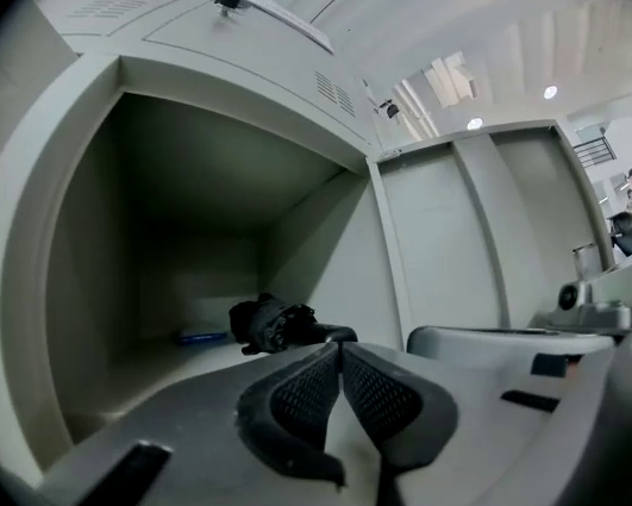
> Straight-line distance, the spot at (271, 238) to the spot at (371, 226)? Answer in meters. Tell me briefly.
0.285 m
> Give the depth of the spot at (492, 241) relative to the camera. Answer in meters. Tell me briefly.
0.119 m or so.
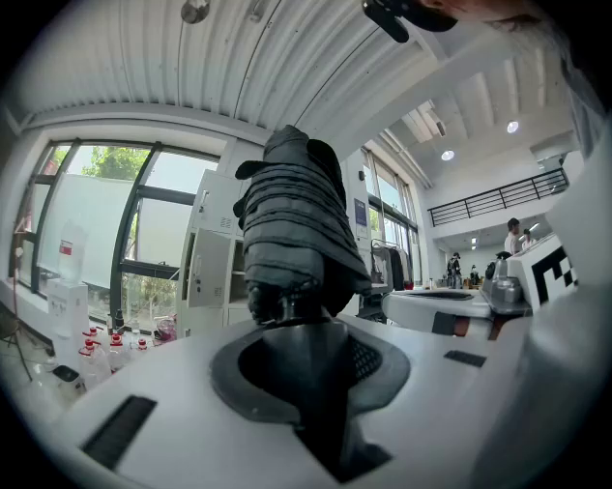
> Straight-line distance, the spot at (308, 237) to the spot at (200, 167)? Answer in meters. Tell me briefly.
2.089 m
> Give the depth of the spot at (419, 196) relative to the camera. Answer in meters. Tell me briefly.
4.510 m or so.
